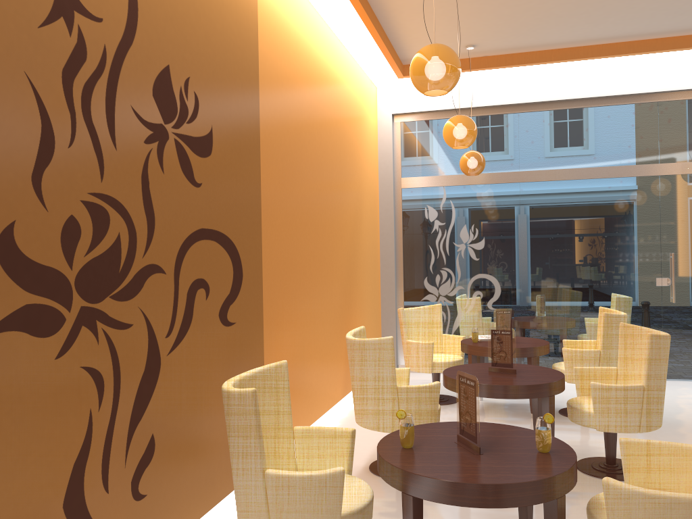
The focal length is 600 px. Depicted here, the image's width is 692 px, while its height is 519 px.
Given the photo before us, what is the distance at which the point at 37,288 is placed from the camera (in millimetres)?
2235

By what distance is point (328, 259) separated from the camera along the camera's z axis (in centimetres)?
581

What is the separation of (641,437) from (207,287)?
3869mm

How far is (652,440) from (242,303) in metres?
2.46

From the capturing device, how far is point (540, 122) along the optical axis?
767 cm

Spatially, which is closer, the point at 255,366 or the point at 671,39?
the point at 255,366

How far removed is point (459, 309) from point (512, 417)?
238 centimetres

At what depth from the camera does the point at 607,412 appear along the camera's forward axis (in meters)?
4.00

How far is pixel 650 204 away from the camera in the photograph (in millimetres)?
7338

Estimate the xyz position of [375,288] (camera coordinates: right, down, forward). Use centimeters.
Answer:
(38, 37, 782)

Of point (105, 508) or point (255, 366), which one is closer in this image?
point (105, 508)

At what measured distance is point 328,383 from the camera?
18.9 feet

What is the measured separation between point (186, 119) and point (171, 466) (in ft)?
6.06

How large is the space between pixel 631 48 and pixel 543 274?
9.29 ft

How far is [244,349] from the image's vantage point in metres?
3.96

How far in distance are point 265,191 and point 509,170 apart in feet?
14.5

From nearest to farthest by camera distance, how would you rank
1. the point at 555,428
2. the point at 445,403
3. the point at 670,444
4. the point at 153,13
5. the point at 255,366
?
the point at 670,444 → the point at 153,13 → the point at 255,366 → the point at 555,428 → the point at 445,403

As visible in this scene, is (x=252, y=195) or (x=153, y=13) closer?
(x=153, y=13)

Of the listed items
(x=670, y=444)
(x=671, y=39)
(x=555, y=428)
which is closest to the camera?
(x=670, y=444)

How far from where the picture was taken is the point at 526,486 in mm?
2278

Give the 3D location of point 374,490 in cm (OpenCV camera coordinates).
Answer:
(19, 154, 398)

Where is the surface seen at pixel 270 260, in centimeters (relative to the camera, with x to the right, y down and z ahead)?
(-56, 1, 441)

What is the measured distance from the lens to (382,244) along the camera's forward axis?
26.7ft
